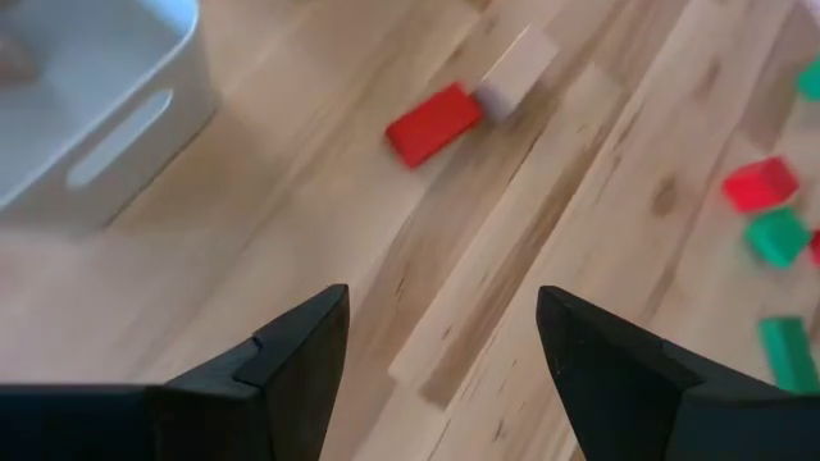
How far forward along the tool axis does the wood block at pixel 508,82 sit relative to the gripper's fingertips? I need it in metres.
0.192 m forward.

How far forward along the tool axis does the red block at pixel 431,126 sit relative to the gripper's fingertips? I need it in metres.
0.181 m forward.

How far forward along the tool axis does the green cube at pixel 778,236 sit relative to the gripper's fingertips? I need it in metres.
0.200 m forward.

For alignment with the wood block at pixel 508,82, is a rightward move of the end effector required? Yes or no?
Yes

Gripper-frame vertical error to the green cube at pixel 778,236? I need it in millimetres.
Shift 53 mm down.

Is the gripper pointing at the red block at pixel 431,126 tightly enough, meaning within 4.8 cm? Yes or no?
Yes

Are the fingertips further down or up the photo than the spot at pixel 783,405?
The fingertips are further up in the photo.

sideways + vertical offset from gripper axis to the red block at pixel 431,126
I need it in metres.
It's 0.001 m to the right and 0.030 m up.

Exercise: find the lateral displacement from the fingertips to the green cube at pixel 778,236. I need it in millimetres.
Roughly 269 mm to the right.

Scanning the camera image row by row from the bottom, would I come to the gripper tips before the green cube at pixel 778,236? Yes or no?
Yes.

